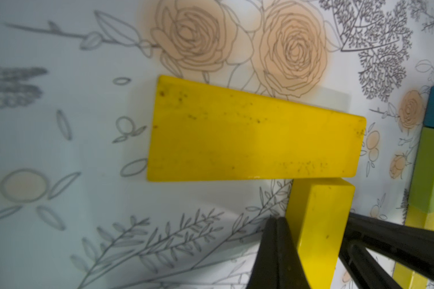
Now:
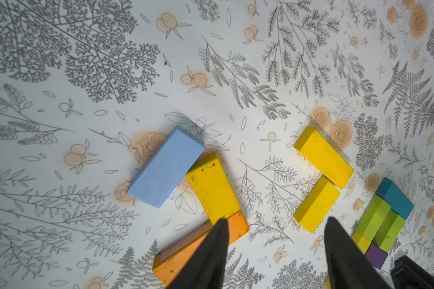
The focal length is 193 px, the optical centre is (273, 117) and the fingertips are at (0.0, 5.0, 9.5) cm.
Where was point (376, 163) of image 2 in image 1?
[407, 69]
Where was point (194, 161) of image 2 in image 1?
out of view
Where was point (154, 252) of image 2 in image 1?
out of view
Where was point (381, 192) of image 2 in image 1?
out of view
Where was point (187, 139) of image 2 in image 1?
out of view
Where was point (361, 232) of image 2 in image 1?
[422, 204]
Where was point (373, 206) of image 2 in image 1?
[429, 151]
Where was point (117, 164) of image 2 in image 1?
out of view
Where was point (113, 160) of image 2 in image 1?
out of view
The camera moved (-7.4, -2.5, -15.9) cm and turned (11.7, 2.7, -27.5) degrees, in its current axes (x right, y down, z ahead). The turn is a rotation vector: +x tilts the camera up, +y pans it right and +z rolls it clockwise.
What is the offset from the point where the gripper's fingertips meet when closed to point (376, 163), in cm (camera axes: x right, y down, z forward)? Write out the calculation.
Match in image 1: (407, 69)
Lens distortion: small
With the camera's turn undone = (407, 69) rotated by (-11.7, -2.7, 27.5) degrees = (392, 171)
Disparity in x = 392 − 376 = 16 px
Pixels from centre = 392 − 273 = 119 px
Depth = (focal length × move right − pixels from centre × move ahead) ÷ disparity = (193 × (-7.4) − 119 × (-15.9)) ÷ 16 = (-1428.2 − (-1892.1)) ÷ 16 = 463.9 ÷ 16 = 29.0 cm
Right of the camera ≈ 15.4 cm
Down from the camera ≈ 6.3 cm
Offset = (right, down, depth) − fingertips = (15.4, 6.3, 29.0) − (0.0, 5.0, 9.5) = (15.4, 1.3, 19.5) cm
Is that point where the fingertips would close? no
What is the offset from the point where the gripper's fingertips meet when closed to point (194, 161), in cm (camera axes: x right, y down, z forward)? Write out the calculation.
Match in image 1: out of view, so can't triangulate
Depth ≈ 16.7 cm
Right of the camera ≈ -6.8 cm
Down from the camera ≈ 3.5 cm
Offset = (right, down, depth) − fingertips = (-6.8, 3.5, 16.7) − (0.0, 5.0, 9.5) = (-6.8, -1.5, 7.2) cm
Is that point where the fingertips would close? no
